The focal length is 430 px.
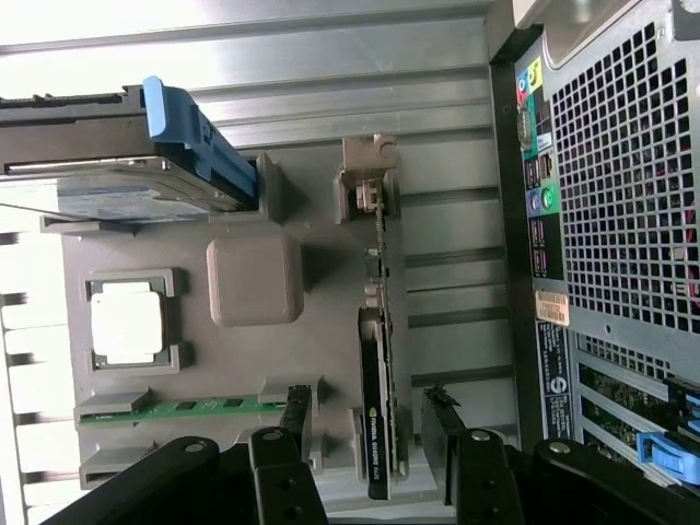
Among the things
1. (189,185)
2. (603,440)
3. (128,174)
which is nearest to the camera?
(128,174)

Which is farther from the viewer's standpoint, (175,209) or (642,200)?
(175,209)

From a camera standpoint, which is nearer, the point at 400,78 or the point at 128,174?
the point at 128,174

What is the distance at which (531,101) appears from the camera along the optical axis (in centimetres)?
24.6

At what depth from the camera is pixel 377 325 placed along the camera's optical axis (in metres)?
0.204

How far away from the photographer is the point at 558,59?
217 millimetres

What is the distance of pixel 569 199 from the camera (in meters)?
0.218

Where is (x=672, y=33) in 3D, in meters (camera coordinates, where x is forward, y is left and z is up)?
(0.144, -0.109, 0.079)

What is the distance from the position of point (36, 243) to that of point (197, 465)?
0.265 metres

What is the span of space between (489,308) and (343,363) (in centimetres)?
10.2

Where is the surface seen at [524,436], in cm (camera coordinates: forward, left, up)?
(27.4, -11.2, -10.9)

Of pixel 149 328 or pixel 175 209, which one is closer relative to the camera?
pixel 175 209

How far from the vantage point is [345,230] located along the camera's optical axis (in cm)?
27.6

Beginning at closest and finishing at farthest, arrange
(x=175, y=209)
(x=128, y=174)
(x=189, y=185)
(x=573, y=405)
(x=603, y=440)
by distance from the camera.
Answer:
1. (x=128, y=174)
2. (x=189, y=185)
3. (x=175, y=209)
4. (x=603, y=440)
5. (x=573, y=405)

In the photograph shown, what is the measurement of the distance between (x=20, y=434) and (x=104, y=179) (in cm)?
24.3

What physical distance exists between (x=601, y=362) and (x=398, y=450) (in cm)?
12.0

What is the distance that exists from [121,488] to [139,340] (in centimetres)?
19.6

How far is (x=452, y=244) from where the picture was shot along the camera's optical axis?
0.927 feet

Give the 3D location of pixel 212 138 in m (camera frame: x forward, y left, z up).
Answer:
(0.158, 0.050, 0.047)

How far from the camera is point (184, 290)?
272mm

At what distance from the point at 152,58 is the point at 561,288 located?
0.945 ft

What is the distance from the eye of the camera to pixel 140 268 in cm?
27.1

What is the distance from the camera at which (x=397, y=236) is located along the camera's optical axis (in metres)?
0.278
